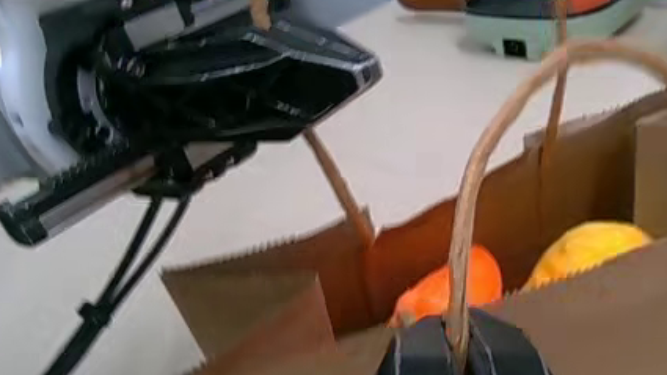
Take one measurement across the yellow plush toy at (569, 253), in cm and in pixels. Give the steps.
Physical size ≈ 4.1 cm
Opposite edges: (534, 270), (632, 225)
Size in pixels = √((632 − 534)² + (270 − 225)²) = 108 px
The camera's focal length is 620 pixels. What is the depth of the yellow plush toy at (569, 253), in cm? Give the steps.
Distance = focal length × physical size / size in pixels = 620 × 4.1 / 108 = 23.5 cm
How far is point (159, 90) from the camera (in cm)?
17.2
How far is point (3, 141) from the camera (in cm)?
21.8
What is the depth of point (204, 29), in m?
0.190
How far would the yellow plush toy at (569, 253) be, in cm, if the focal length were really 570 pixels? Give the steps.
Distance = focal length × physical size / size in pixels = 570 × 4.1 / 108 = 21.6 cm
